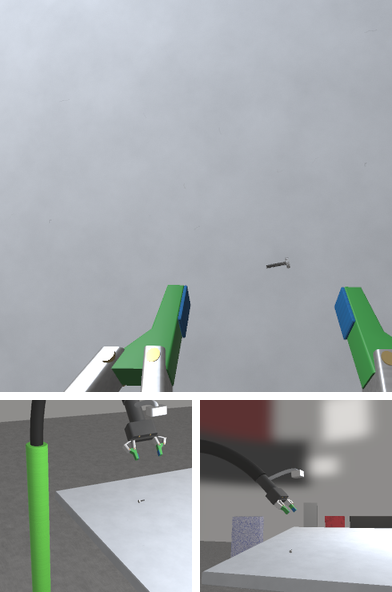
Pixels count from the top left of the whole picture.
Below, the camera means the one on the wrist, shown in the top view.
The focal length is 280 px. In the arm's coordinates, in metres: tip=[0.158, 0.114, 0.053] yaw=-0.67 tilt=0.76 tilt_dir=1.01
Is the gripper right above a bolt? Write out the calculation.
Bolt: pixel (279, 264)
Where the gripper would land if lowered vertically: (266, 265)
Error right in the image: about 0.012 m
Error up in the image: about 0.001 m
Image right, in the arm's axes = (cos(yaw), sin(yaw)) = (cos(-0.67), sin(-0.67)) = (0.784, -0.621)
Image up, in the arm's axes = (-sin(yaw), cos(yaw)) = (0.621, 0.784)
Move = error right * image right + error up * image up = 0.012 * (0.784, -0.621) + 0.001 * (0.621, 0.784) = (0.010, -0.007) m
Goal = tip + move = (0.158, 0.114) + (0.010, -0.007) = (0.168, 0.107) m
Length of the move = sqrt(0.010^2 + (-0.007)^2) = 0.012 m
Lined up (within 0.02 m)? 0.012 < 0.02, so yes
